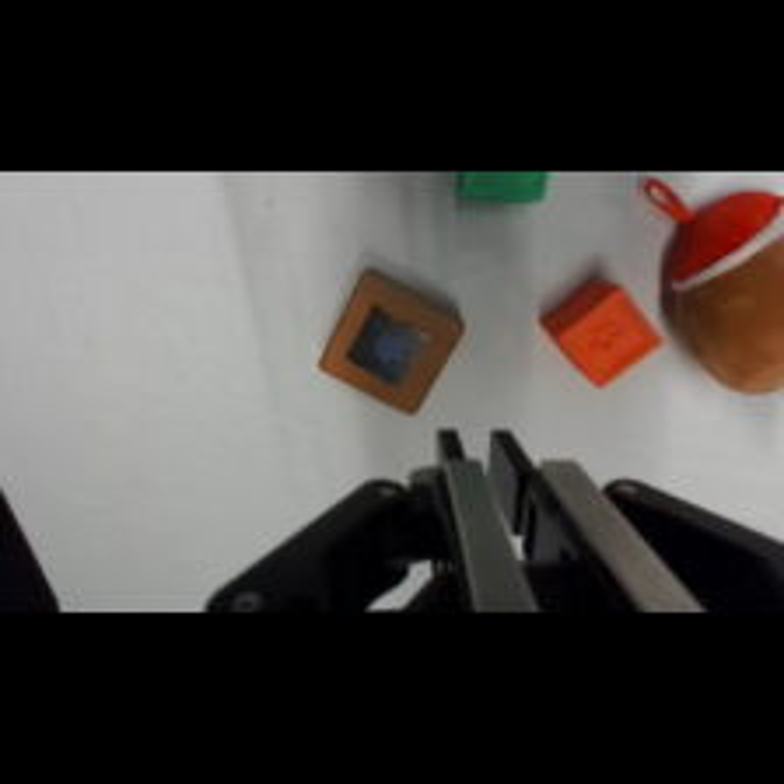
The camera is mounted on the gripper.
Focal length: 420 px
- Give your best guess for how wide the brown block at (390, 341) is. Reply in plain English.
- Width-wise, the brown block at (390, 341) comes in at 86 mm.
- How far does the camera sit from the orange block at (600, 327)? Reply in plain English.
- The distance from the camera to the orange block at (600, 327) is 313 mm.
